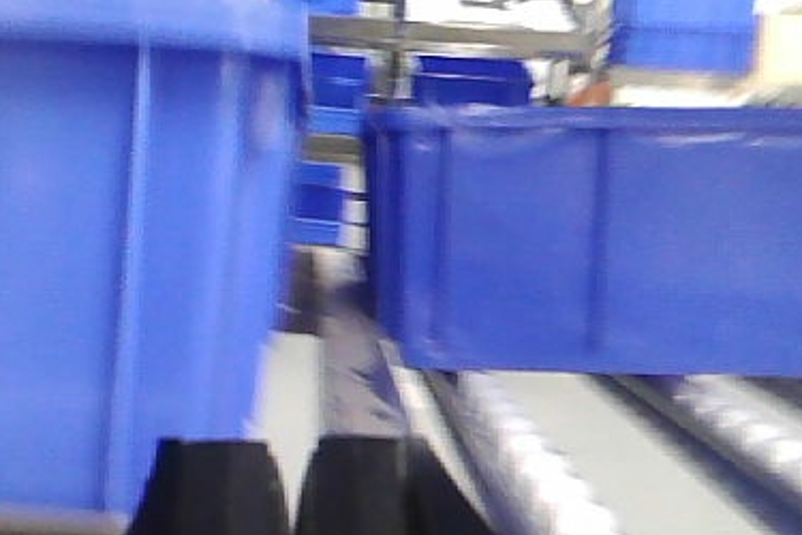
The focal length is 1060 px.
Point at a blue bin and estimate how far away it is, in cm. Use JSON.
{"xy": [619, 240], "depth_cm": 67.6}
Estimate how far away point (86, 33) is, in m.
0.288
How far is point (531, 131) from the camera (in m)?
0.673
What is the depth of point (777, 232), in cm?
67.2
